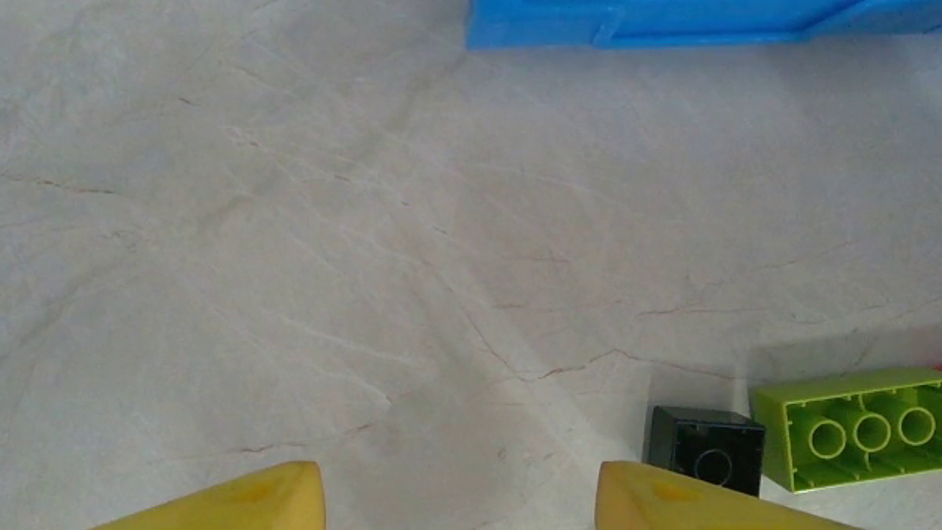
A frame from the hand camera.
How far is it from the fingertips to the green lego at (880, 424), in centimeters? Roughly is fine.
19 cm.
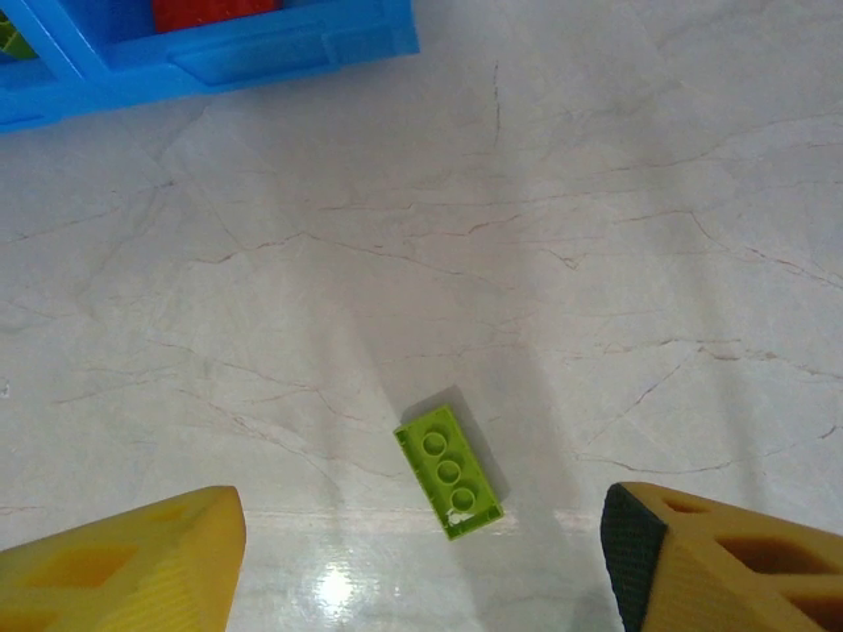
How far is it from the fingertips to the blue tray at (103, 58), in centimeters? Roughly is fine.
25 cm.
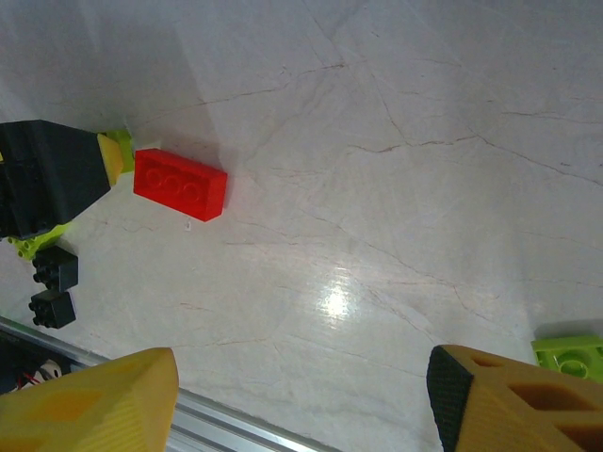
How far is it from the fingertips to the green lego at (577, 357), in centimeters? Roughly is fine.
18 cm.
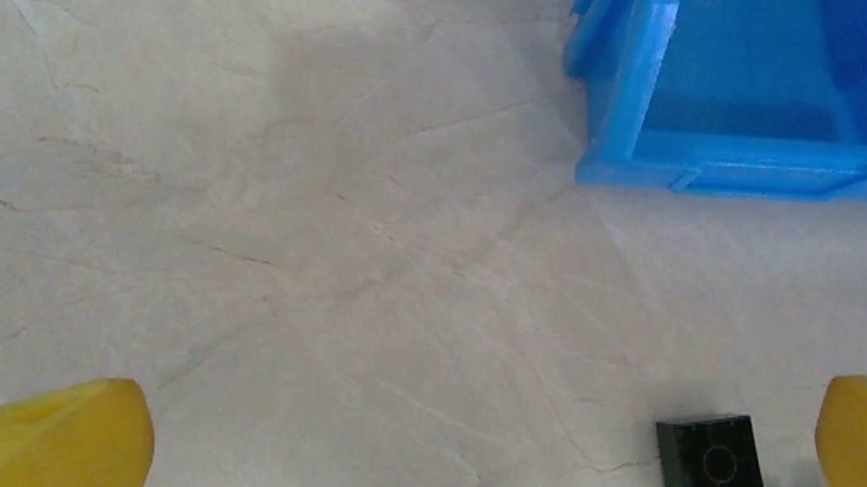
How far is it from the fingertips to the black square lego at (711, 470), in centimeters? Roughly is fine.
20 cm.
